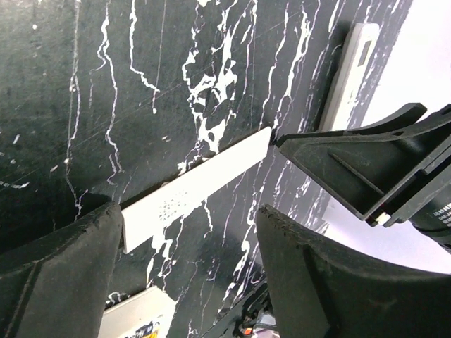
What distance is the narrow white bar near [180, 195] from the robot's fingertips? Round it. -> 3 cm
